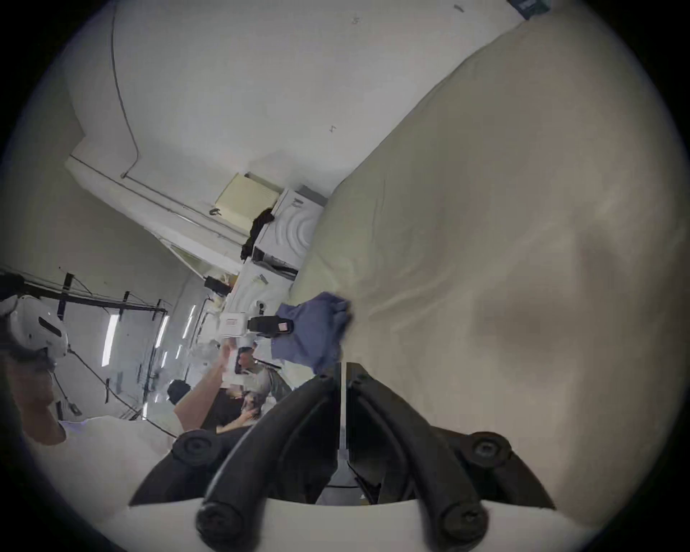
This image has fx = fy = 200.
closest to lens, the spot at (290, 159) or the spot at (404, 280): The spot at (404, 280).
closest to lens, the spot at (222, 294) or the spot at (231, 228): The spot at (222, 294).
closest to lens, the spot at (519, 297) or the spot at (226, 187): The spot at (519, 297).
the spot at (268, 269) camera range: 1.29 m.
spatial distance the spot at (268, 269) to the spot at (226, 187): 0.86 m.
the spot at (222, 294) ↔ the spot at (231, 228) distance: 1.12 m.
